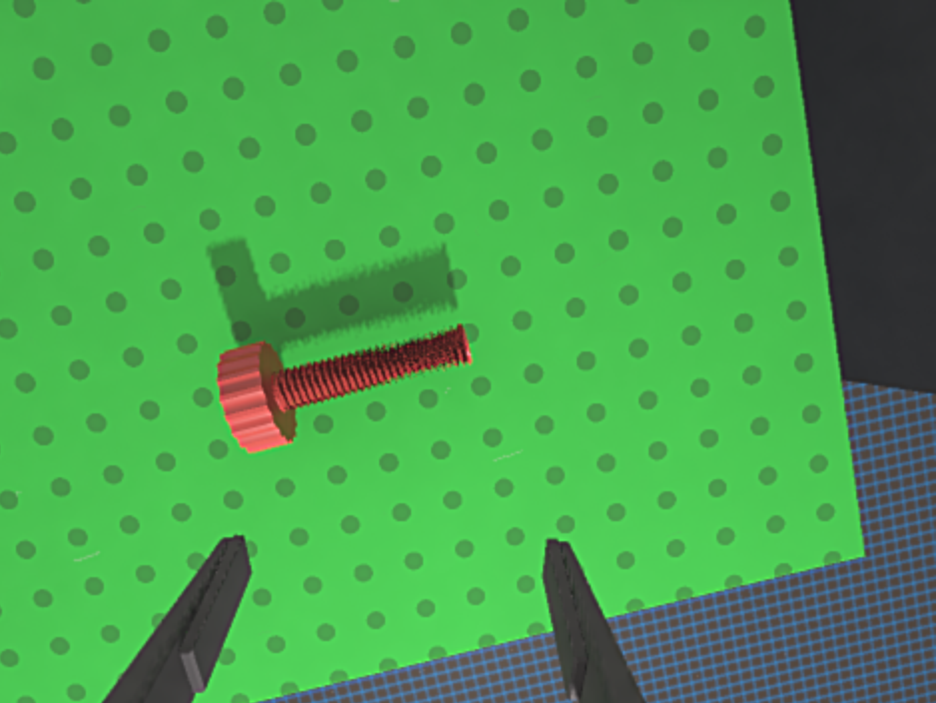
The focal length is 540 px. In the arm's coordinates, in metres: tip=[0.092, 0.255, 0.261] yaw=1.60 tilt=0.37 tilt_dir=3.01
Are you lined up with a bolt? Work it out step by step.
Bolt: pixel (274, 392)
Spot straight below the gripper: (402, 415)
Gap right in the image ~ -0.056 m
Gap up in the image ~ 0.018 m
Image right, in the arm's axes = (cos(yaw), sin(yaw)) = (cos(1.60), sin(1.60)) = (-0.029, 1.000)
Image up, in the arm's axes = (-sin(yaw), cos(yaw)) = (-1.000, -0.029)
Move = gap right * image right + gap up * image up = -0.056 * (-0.029, 1.000) + 0.018 * (-1.000, -0.029) = (-0.016, -0.057) m
Goal = tip + move = (0.092, 0.255) + (-0.016, -0.057) = (0.076, 0.198) m
Length of the move = sqrt((-0.016)**2 + (-0.057)**2) = 0.059 m
Lined up (within 0.02 m)? 0.059 >= 0.02, so no
